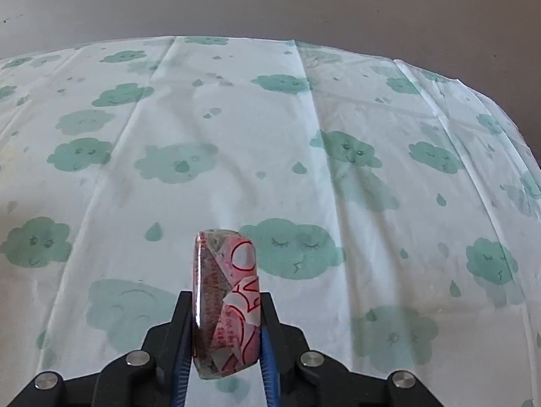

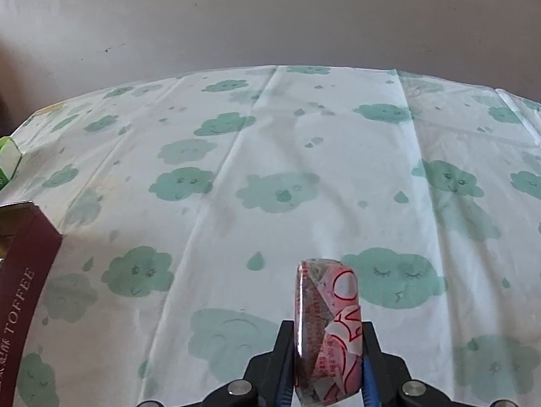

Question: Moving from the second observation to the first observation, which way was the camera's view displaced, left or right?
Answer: right

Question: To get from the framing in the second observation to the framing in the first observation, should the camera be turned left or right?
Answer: right

